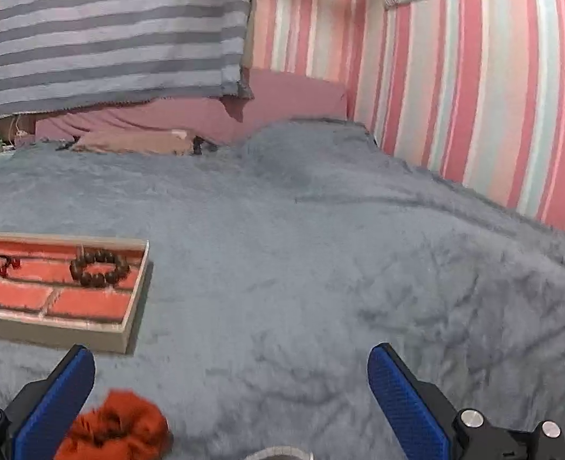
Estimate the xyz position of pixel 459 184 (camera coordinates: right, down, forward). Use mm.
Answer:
(704, -187, 1179)

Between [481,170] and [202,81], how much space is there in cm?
154.7

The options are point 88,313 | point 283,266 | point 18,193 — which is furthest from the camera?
point 18,193

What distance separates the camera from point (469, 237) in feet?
1.66

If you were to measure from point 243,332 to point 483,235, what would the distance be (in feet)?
1.45

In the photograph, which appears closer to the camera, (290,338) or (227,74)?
(290,338)

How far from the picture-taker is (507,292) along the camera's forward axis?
387mm

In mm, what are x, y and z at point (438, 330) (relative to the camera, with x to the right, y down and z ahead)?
(200, 120, 374)

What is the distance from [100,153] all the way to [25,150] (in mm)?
440

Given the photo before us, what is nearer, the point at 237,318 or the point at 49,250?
the point at 237,318

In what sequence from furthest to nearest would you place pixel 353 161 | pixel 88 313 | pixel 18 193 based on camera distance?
pixel 353 161
pixel 18 193
pixel 88 313

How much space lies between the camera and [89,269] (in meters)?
0.45

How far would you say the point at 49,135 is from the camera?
1641 mm

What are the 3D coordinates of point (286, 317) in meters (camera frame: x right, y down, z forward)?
(0.006, 0.110, 0.414)

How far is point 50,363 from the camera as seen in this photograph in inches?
9.99

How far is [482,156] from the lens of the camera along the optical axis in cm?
106.2

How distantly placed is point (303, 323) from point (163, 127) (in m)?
1.76

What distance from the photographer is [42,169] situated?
103.4 centimetres

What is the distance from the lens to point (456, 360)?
331 millimetres

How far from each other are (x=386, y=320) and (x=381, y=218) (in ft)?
0.92

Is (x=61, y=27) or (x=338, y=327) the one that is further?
(x=61, y=27)

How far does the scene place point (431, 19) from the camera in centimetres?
125.0

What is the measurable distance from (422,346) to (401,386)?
1.030ft
